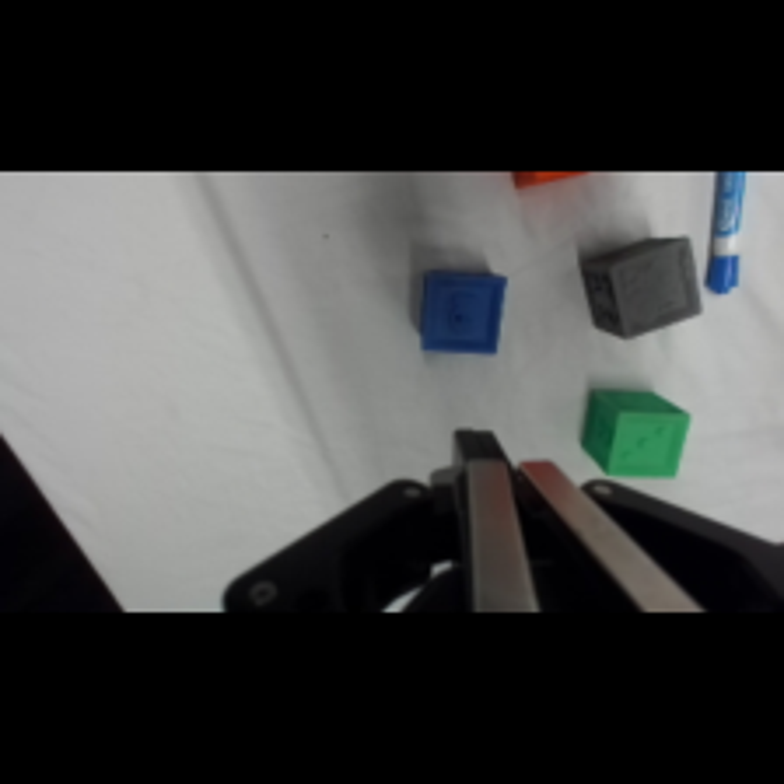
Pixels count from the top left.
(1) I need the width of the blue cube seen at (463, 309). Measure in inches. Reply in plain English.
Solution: The width of the blue cube seen at (463, 309) is 2.3 in.
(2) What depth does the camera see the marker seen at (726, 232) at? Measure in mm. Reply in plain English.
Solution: From the lens, the marker seen at (726, 232) is about 319 mm away.
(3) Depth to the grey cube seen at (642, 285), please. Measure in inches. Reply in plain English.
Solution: Looking through the camera, the grey cube seen at (642, 285) is about 11.6 in away.
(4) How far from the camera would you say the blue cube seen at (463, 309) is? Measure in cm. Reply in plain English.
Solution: Along the camera's viewing axis, the blue cube seen at (463, 309) is 30.3 cm out.
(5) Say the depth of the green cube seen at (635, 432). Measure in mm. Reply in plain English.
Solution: From the lens, the green cube seen at (635, 432) is about 330 mm away.
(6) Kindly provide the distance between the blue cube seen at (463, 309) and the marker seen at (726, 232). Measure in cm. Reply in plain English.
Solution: The straight-line distance between the blue cube seen at (463, 309) and the marker seen at (726, 232) is 21.0 cm.
